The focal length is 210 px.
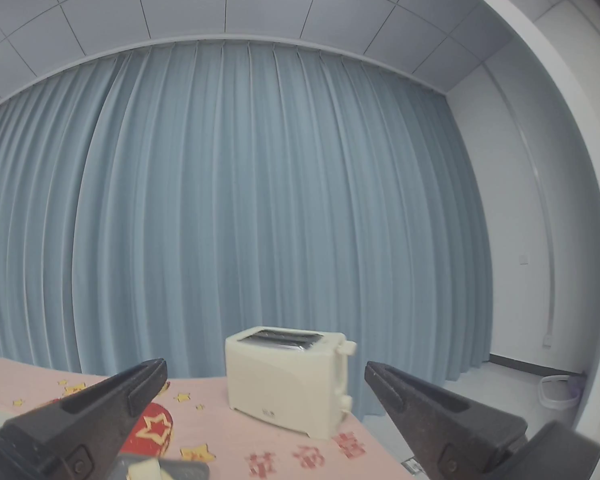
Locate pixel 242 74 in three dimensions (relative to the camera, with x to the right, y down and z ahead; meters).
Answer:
(-0.344, -1.123, 1.171)

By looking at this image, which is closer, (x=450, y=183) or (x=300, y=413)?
(x=300, y=413)

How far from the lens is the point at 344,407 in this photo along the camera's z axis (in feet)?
0.917

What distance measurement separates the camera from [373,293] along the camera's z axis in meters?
1.171

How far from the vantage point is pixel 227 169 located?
1.045 metres

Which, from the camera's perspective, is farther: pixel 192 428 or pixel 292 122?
pixel 292 122

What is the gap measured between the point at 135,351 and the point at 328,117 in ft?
5.865

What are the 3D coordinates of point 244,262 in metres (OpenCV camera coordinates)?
(-0.272, 0.110, 1.006)

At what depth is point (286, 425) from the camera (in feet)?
0.915

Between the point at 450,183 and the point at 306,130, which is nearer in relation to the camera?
the point at 306,130

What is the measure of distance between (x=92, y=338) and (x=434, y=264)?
2104 mm

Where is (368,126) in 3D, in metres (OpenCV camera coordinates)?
(0.489, -0.784, 1.354)

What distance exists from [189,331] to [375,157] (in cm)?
149.5

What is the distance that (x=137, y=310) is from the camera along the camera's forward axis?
82.2cm

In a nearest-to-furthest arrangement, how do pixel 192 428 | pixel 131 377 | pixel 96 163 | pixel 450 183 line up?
pixel 131 377 < pixel 192 428 < pixel 96 163 < pixel 450 183

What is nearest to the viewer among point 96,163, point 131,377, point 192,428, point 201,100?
point 131,377

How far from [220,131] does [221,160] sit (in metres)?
0.190

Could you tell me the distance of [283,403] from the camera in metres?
0.287

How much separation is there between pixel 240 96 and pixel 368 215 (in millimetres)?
1069

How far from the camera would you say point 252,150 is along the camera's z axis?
1.088 metres

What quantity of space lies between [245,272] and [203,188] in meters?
0.489

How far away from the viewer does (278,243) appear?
106.3 centimetres

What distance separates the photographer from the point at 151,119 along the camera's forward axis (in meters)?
0.974
